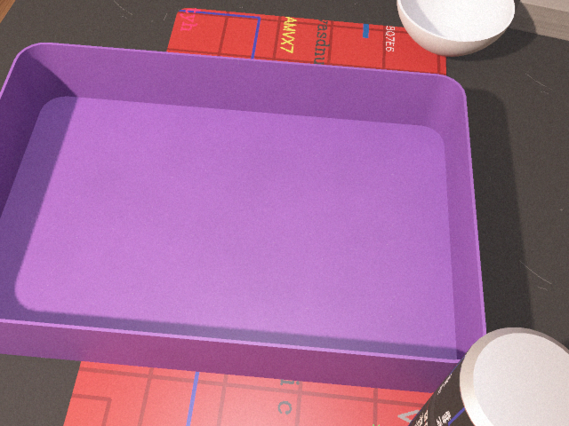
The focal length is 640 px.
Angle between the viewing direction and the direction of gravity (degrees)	32°
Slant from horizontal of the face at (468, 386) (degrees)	44°
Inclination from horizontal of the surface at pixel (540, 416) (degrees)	0°
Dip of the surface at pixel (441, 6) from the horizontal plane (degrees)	46°
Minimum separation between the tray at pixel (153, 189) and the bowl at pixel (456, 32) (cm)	5.0 cm
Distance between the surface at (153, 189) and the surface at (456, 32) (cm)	28.9 cm
